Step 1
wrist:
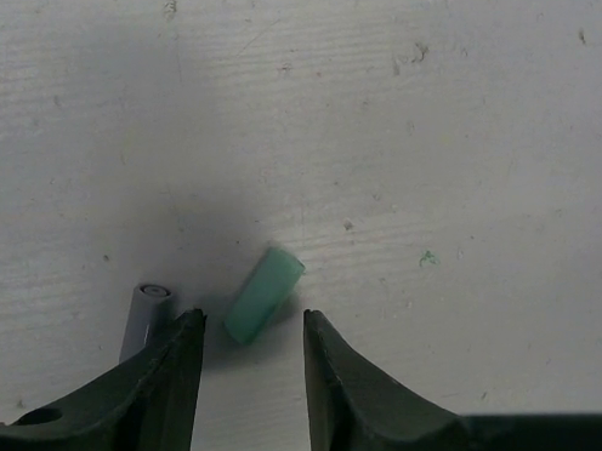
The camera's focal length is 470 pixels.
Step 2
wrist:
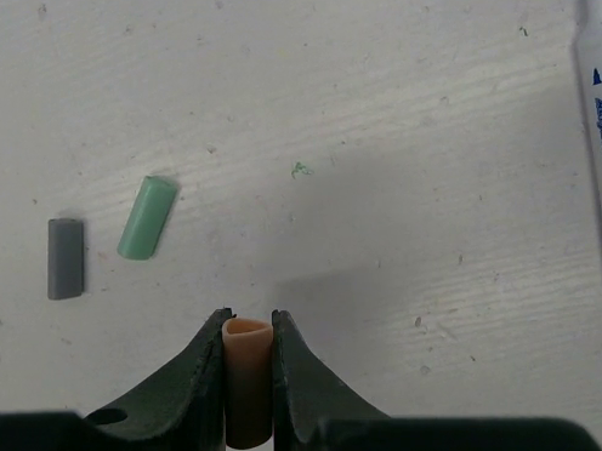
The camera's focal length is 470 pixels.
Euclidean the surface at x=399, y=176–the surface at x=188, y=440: 12.5 centimetres.
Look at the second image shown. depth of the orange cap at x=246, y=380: 11.3 centimetres.
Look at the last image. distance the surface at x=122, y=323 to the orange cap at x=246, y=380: 9.3 centimetres.
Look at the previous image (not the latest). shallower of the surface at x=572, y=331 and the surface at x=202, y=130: The surface at x=202, y=130.
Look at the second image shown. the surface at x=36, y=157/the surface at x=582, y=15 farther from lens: The surface at x=36, y=157.
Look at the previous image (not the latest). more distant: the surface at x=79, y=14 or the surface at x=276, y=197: The surface at x=276, y=197.
